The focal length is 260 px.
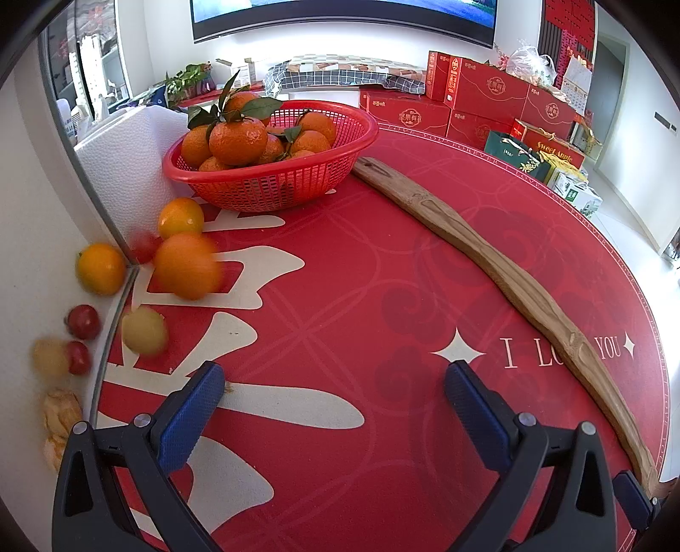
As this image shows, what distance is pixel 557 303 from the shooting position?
0.13 meters

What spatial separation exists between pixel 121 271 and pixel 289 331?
12.9 centimetres

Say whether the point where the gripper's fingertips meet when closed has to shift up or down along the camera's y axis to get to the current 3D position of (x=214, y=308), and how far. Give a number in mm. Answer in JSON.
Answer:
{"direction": "up", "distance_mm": 24}

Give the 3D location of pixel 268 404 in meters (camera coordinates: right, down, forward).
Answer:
(-0.029, 0.050, 0.104)

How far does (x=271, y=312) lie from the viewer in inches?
5.20

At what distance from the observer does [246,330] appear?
0.13 meters

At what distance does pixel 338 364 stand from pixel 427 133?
325 mm

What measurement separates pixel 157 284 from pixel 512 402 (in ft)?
0.72

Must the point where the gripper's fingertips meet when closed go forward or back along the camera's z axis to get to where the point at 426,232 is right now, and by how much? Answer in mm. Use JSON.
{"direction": "forward", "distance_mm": 38}

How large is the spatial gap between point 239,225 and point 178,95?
181.9cm

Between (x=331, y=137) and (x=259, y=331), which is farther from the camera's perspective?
(x=331, y=137)

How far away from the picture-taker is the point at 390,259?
15.3cm

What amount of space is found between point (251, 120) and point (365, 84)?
4.343 feet

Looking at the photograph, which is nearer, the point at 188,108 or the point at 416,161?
the point at 188,108

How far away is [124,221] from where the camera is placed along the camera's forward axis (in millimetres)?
143

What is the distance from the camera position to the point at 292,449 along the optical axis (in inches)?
3.67

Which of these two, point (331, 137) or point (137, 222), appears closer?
point (137, 222)

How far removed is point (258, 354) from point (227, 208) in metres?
0.11

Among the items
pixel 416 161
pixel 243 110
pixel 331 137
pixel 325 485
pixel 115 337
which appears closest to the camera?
pixel 325 485

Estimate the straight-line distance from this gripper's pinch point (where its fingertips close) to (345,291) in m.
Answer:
0.04

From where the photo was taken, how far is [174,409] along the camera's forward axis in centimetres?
6.9

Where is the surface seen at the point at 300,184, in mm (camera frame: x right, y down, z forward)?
(-20, -64, 149)

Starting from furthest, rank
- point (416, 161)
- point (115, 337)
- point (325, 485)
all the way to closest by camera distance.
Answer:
point (416, 161) → point (115, 337) → point (325, 485)

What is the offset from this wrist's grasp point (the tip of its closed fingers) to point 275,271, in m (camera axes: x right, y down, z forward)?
(-0.033, -0.046, 0.017)

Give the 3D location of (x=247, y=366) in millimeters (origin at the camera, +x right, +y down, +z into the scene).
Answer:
(-40, 36, 115)

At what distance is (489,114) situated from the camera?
88.6 centimetres

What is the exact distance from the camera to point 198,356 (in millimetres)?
116
